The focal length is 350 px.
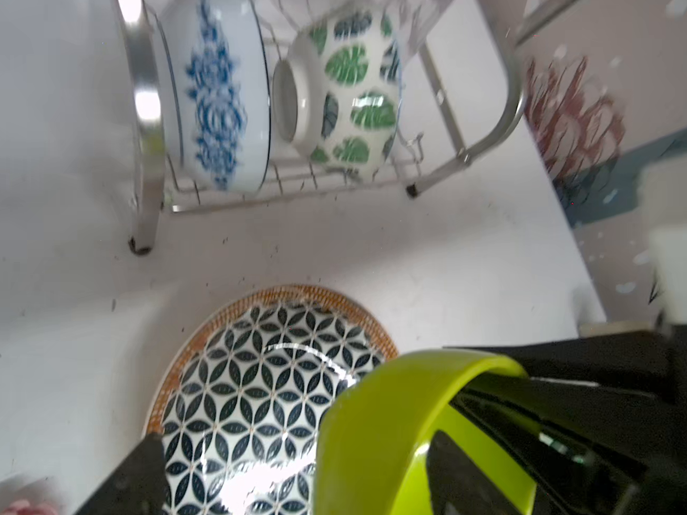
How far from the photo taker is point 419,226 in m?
0.436

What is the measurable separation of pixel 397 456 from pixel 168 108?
0.172 meters

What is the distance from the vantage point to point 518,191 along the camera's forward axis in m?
0.582

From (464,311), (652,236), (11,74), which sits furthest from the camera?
(464,311)

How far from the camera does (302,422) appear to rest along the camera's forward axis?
273mm

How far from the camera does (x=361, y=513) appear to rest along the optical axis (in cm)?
10.5

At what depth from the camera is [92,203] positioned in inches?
9.28

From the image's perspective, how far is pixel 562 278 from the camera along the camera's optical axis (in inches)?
23.19

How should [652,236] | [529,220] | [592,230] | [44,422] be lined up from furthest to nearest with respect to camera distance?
[592,230], [529,220], [44,422], [652,236]

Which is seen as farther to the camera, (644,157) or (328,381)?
(644,157)

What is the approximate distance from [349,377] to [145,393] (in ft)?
0.510

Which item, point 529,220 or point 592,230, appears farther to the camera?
point 592,230

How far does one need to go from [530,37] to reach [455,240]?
1.527ft

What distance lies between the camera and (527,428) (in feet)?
0.537

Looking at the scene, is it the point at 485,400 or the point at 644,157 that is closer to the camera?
the point at 485,400

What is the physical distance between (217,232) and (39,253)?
124mm

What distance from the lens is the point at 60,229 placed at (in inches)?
8.69

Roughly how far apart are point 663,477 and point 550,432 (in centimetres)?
3.1

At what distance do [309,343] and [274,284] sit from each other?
0.058 meters

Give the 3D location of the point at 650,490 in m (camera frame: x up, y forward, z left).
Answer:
(-0.063, 0.121, -0.088)

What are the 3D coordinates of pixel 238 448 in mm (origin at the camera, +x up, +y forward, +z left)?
(-125, 244, 75)

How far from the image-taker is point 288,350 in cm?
27.6

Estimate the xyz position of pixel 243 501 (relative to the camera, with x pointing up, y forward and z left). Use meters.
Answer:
(-0.155, 0.240, 0.070)
